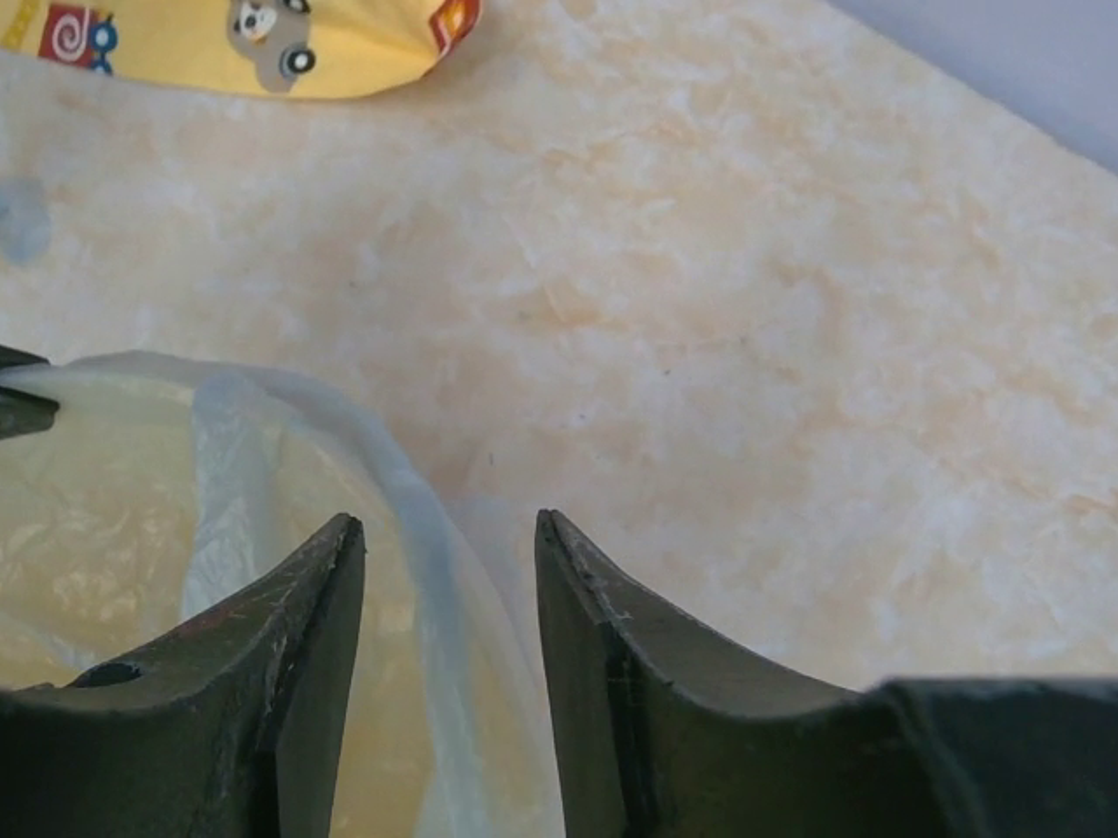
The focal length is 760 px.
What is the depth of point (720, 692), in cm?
6.8
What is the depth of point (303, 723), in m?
0.087
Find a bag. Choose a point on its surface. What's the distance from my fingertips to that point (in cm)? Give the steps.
Where the fingertips would meet: at (448, 528), depth ≈ 14.9 cm
Bag: at (264, 48), depth ≈ 45.4 cm
Forward = object depth - fingertip depth = 45.4 - 14.9 = 30.5 cm
Right of the fingertips ≈ -12.0 cm
Down from the fingertips ≈ -24.8 cm
Total distance = √(forward² + right² + down²) = √(30.5² + (-12.0)² + (-24.8)²) = 41.1 cm
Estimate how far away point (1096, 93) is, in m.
0.405
